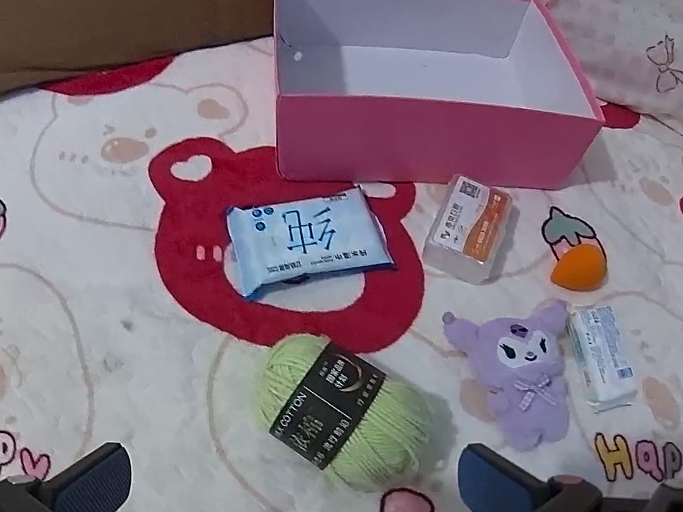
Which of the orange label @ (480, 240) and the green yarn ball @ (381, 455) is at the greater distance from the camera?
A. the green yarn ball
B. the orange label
B. the orange label
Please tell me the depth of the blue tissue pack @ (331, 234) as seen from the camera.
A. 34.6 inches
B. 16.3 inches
B. 16.3 inches
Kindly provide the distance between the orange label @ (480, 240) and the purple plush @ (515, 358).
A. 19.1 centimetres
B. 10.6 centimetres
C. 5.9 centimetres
B. 10.6 centimetres
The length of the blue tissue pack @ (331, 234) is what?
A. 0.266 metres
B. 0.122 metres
B. 0.122 metres
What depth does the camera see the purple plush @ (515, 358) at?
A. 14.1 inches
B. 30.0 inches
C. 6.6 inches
A. 14.1 inches
